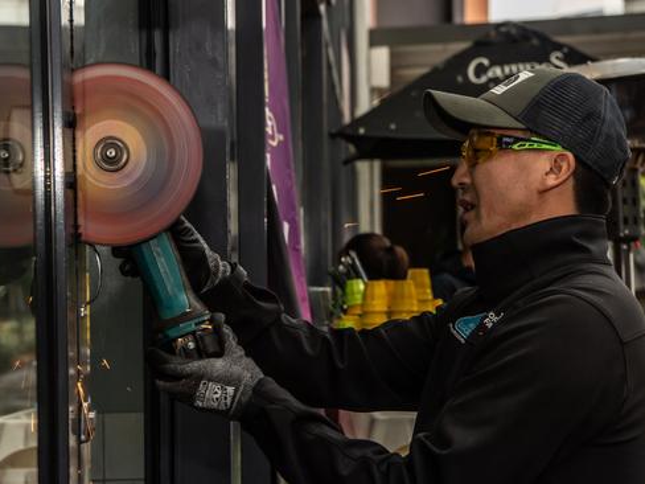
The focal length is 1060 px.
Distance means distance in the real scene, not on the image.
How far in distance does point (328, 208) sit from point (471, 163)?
5322mm

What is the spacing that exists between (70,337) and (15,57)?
0.50m

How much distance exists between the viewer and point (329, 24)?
27.4 feet

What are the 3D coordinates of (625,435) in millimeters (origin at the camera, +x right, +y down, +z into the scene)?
(554, 353, 1946)

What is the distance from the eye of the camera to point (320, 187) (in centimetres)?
725

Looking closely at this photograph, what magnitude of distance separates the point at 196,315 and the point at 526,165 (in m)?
0.73

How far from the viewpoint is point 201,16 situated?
8.13ft

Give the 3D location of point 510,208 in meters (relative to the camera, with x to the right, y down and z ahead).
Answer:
(0.39, -0.07, 2.19)

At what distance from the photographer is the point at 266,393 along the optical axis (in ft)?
6.49

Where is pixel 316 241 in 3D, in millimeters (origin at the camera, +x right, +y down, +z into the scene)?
(-40, -4, 7094)

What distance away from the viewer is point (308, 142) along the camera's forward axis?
7.18m

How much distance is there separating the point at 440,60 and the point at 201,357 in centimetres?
1261

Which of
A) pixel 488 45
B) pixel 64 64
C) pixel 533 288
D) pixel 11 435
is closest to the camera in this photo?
pixel 11 435

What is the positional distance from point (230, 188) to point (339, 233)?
7.12 m

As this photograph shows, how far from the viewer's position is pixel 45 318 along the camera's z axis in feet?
5.11

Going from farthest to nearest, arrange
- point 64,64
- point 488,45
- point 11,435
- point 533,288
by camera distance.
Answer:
point 488,45 > point 533,288 > point 64,64 > point 11,435

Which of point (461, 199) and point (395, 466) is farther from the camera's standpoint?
point (461, 199)

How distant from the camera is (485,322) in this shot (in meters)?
2.09

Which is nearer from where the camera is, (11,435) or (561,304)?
(11,435)

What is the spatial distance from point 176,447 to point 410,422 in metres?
2.07

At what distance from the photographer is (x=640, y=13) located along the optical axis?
12.2 meters

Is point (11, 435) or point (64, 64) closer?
point (11, 435)

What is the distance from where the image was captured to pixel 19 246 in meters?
1.39
